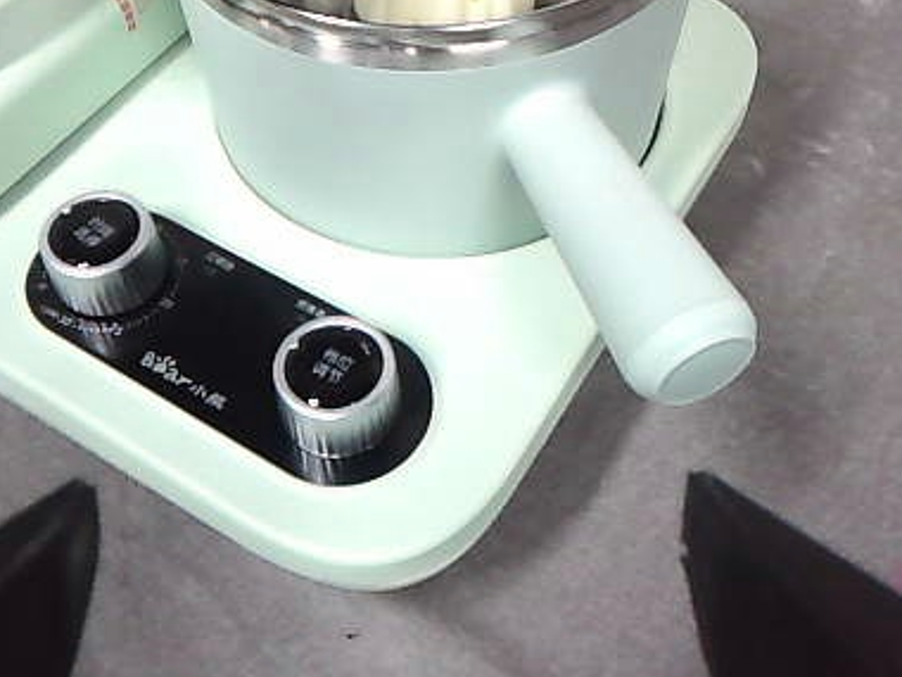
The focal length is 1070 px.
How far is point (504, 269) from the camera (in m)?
0.324
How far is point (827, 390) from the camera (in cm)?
35.8
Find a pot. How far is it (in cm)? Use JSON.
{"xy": [473, 138], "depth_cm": 28.5}
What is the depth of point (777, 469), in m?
0.342
